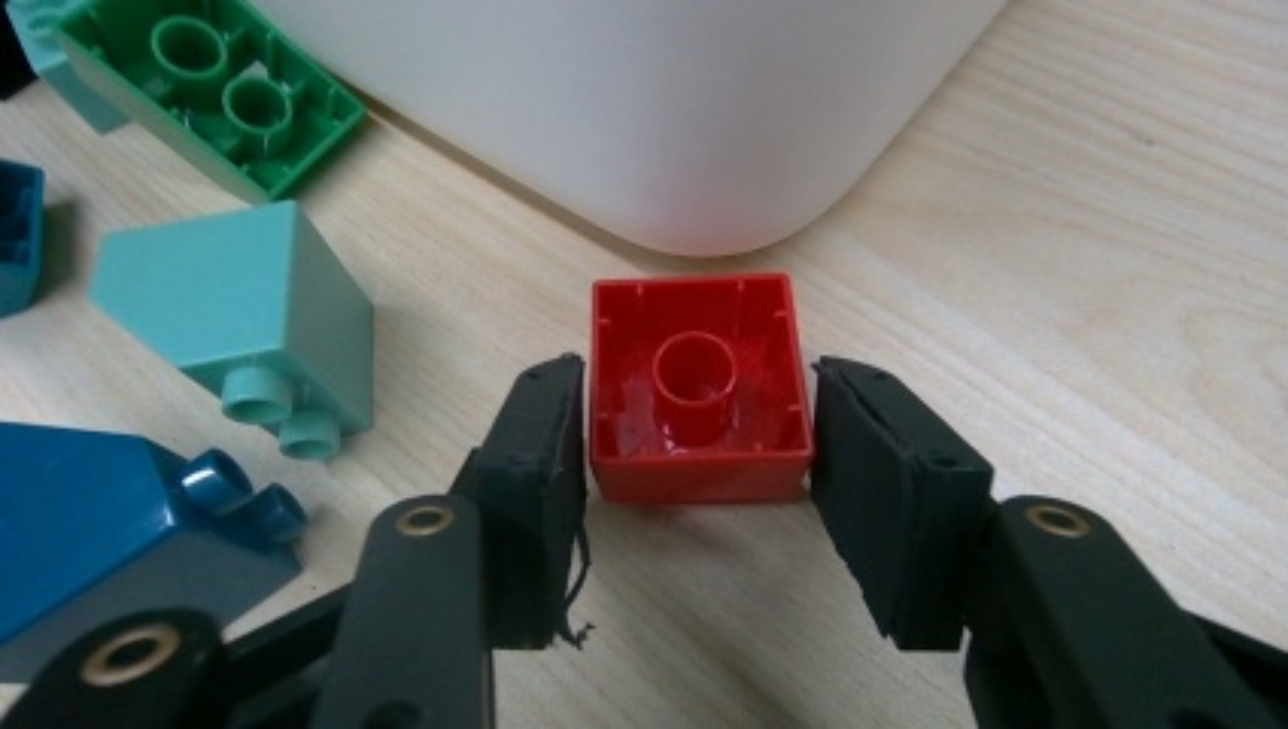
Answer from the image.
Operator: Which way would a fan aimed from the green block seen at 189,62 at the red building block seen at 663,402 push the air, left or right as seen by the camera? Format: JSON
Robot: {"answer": "right"}
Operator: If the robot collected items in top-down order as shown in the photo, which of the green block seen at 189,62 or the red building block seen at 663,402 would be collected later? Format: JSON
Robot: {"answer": "the red building block"}
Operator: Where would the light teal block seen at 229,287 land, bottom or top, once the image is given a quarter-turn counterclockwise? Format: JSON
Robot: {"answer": "bottom"}
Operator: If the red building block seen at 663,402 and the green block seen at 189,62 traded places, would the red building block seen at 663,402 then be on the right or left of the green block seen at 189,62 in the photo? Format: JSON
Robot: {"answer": "left"}
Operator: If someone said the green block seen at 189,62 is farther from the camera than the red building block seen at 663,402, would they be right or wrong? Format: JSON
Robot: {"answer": "right"}
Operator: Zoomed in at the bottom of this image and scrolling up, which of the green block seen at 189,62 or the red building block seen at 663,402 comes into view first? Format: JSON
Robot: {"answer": "the red building block"}
